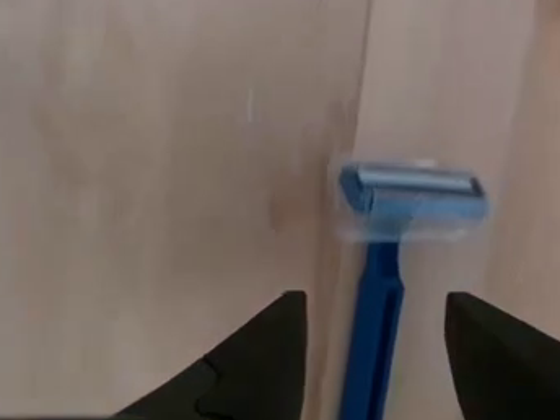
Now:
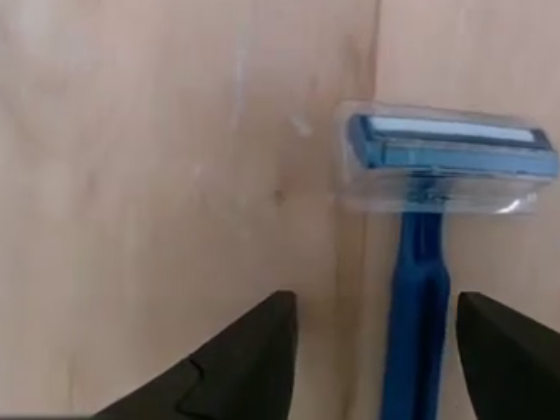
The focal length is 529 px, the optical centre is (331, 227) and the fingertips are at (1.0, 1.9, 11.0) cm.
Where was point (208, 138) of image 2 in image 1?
[218, 169]
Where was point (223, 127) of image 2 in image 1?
[232, 161]
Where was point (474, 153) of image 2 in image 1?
[432, 200]
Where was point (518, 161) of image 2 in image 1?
[460, 206]
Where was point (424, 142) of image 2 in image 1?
[397, 191]
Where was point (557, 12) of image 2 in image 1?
[491, 86]
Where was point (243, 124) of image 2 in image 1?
[248, 160]
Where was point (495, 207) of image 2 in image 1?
[441, 235]
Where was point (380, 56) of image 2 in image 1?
[360, 112]
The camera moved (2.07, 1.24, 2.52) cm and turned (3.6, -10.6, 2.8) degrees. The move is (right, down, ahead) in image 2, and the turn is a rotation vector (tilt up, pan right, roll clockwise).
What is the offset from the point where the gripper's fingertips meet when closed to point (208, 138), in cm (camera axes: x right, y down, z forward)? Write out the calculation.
In image 1: (218, 169)
Lens distortion: small
With the camera's turn undone = (218, 169) rotated by (-3.6, 10.6, -2.8) degrees = (316, 207)
Shift in x = 316 - 208 = 108 px
Pixels from centre = 316 - 331 = -15 px
Depth = (focal length × move right - pixels from centre × move ahead) / shift = (529 × 2.07 - (-15) × 2.52) / 108 = (1095.03 - (-37.8)) / 108 = 1132.83 / 108 = 10.5 cm
Right of the camera = (x - centre x) × depth / focal length = (208 - 331) × 10.5 / 529 = -2.4 cm
Down from the camera = (y - centre y) × depth / focal length = (138 - 227) × 10.5 / 529 = -1.8 cm
From the fingertips = (right, down, depth) - fingertips = (-2.4, -1.8, 10.5) - (1.0, 1.9, 11.0) = (-3.4, -3.7, -0.5) cm
Between the fingers? no
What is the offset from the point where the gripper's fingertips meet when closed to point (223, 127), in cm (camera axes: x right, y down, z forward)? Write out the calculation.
In image 1: (232, 161)
Lens distortion: small
With the camera's turn undone = (232, 161) rotated by (-3.6, 10.6, -2.8) degrees = (329, 198)
Shift in x = 329 - 223 = 106 px
Pixels from centre = 329 - 331 = -2 px
Depth = (focal length × move right - pixels from centre × move ahead) / shift = (529 × 2.07 - (-2) × 2.52) / 106 = (1095.03 - (-5.04)) / 106 = 1100.07 / 106 = 10.4 cm
Right of the camera = (x - centre x) × depth / focal length = (223 - 331) × 10.4 / 529 = -2.1 cm
Down from the camera = (y - centre y) × depth / focal length = (127 - 227) × 10.4 / 529 = -2.0 cm
From the fingertips = (right, down, depth) - fingertips = (-2.1, -2.0, 10.4) - (1.0, 1.9, 11.0) = (-3.1, -3.9, -0.6) cm
Between the fingers? no
